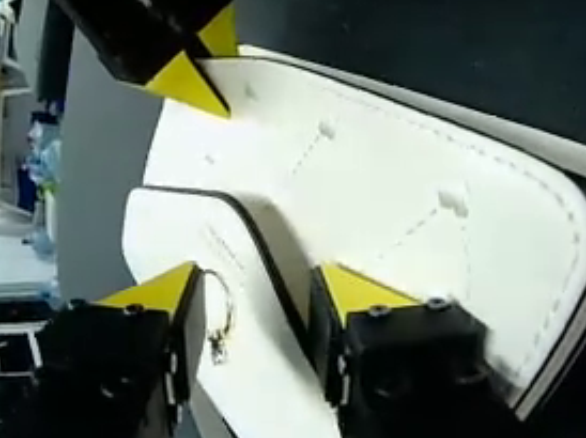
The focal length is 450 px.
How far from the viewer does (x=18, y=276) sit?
353.0cm

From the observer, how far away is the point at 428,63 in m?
0.136

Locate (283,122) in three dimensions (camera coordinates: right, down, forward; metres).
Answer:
(-0.003, -0.031, 0.143)

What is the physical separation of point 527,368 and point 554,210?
32mm

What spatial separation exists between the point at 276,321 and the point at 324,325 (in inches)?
1.27

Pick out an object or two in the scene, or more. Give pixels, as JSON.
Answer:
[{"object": "small metal clasp", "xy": [217, 321]}]

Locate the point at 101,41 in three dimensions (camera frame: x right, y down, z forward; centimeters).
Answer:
(-6.4, -5.7, 13.2)

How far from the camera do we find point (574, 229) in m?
0.072

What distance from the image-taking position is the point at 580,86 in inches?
3.89

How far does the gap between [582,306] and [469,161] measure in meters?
0.039

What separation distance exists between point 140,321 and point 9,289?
4.080m

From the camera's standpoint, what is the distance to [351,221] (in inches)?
4.71

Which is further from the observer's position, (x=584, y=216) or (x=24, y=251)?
(x=24, y=251)

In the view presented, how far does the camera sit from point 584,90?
9.8 centimetres

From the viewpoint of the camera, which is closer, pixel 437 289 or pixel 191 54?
pixel 437 289

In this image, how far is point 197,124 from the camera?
19.2 cm

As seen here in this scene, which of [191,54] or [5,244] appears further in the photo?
[5,244]

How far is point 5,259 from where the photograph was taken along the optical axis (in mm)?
3679
